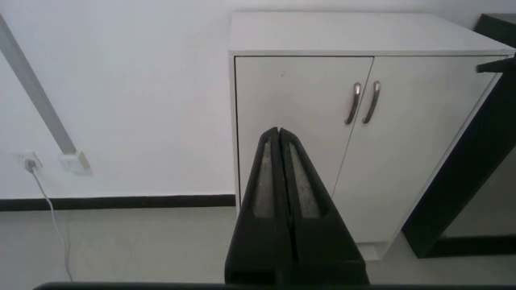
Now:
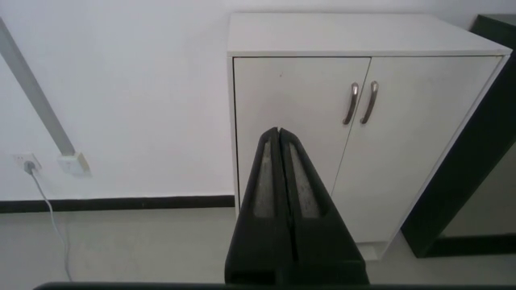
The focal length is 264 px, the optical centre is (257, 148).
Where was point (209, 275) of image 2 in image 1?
[209, 275]
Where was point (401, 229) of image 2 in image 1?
[402, 230]
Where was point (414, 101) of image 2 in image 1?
[417, 101]
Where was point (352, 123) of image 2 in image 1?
[354, 123]
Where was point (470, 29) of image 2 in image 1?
[474, 28]
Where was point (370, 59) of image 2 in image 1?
[373, 58]
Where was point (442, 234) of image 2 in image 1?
[443, 235]
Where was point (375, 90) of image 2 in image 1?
[377, 90]
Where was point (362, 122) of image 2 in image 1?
[364, 122]
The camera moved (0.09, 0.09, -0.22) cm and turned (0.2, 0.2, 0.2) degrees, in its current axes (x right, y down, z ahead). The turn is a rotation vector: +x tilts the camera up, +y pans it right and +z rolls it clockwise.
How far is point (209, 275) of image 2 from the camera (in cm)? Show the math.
Match in image 1: (209, 275)
Lens distortion: small
Without the rotation = (209, 275) rotated by (-0.2, -0.2, -0.2) degrees = (208, 276)
Parallax in x = 208 − 209 = -1 px, too small to triangulate
Depth by eye ≈ 85.1 cm
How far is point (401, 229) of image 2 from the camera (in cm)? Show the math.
Match in image 1: (402, 230)
Lens distortion: small
Without the rotation = (402, 230) rotated by (-0.2, -0.2, -0.2) degrees = (401, 230)
Parallax in y = 230 − 229 = 1 px, too small to triangulate
Depth by eye ≈ 97.6 cm
